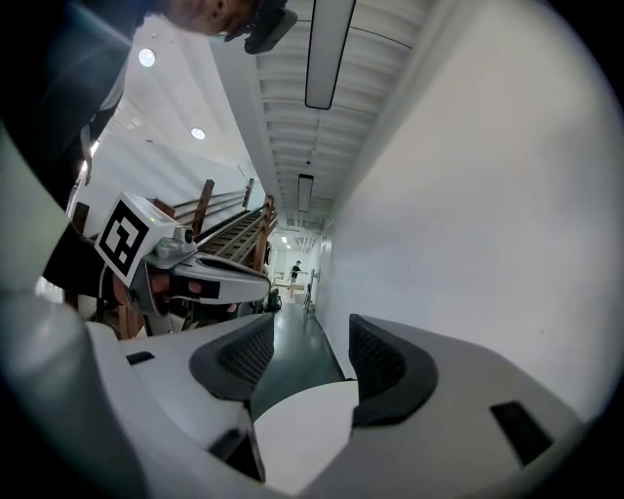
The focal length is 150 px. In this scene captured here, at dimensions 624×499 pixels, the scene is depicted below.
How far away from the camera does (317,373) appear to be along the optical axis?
1.334m

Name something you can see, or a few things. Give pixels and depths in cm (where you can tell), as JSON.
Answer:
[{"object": "white table", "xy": [302, 428]}, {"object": "corridor", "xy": [300, 336], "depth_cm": 224.5}]

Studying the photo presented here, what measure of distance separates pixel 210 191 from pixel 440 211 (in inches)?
138.24

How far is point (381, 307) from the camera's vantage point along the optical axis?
84.4cm

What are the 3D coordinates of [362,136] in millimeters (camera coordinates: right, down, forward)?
(538, -1205, 1365)

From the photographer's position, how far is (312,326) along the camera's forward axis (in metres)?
2.687

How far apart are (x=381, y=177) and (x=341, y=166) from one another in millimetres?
1078

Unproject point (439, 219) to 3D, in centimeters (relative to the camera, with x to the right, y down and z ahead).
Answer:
(51.5, -10.8, 49.2)

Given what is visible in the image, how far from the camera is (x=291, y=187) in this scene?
264.2 cm

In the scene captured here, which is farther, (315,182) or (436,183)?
(315,182)

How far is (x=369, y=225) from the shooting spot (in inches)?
47.34

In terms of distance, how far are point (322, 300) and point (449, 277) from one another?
8.466 ft

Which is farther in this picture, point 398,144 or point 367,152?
point 367,152

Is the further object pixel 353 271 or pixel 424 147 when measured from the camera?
pixel 353 271

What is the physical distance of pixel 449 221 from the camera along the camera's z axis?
1.433ft

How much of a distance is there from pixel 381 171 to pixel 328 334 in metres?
2.188

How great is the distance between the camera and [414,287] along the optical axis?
595 mm

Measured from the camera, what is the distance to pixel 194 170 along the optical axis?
6.898 ft
